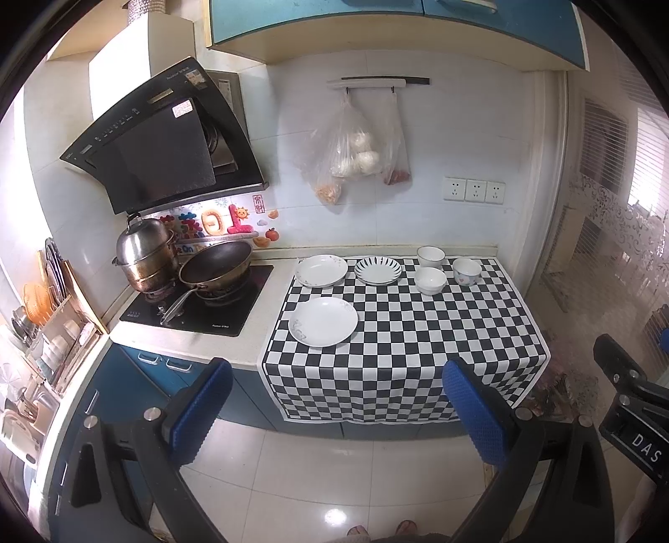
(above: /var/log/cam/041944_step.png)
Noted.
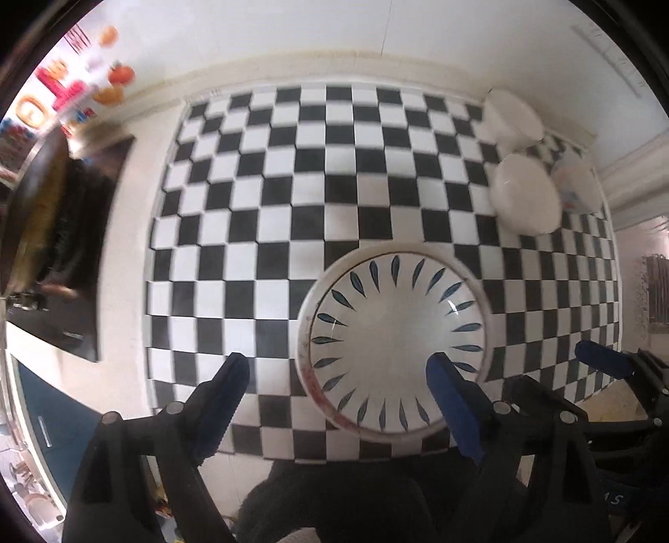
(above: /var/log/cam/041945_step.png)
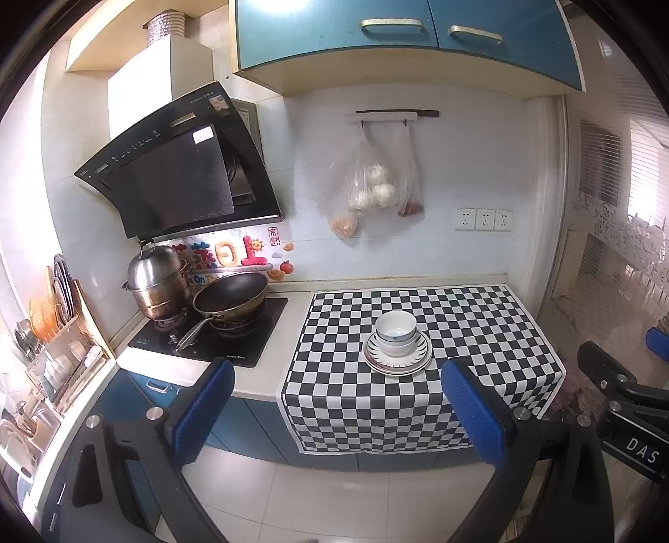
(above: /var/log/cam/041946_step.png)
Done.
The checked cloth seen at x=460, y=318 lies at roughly 91.5 centimetres from the camera.
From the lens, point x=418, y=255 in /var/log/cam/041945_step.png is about 23.9 centimetres away.
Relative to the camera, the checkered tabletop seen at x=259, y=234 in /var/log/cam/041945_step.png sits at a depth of 27.8 centimetres.
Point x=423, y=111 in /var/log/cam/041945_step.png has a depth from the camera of 31.4 centimetres.
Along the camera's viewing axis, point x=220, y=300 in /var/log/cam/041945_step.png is 27.0 centimetres out.
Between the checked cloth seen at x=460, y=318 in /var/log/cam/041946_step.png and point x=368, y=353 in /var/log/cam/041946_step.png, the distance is 42.9 centimetres.
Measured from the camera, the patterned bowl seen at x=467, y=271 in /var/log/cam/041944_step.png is 100.9 centimetres away.
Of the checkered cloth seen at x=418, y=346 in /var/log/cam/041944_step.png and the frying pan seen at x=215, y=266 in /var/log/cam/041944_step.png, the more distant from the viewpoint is the frying pan.
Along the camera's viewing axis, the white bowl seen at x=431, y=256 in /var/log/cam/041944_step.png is 107.7 centimetres out.
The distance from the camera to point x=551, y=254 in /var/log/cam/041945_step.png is 28.7 centimetres.
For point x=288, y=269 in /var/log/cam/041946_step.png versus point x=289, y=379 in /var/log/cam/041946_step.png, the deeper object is point x=288, y=269 in /var/log/cam/041946_step.png.
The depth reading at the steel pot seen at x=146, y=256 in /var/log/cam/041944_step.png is 89.2 centimetres.
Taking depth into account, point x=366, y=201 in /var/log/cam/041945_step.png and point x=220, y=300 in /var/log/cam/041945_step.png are 20.3 centimetres apart.
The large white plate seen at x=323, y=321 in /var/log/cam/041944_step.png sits 89.0 centimetres from the camera.
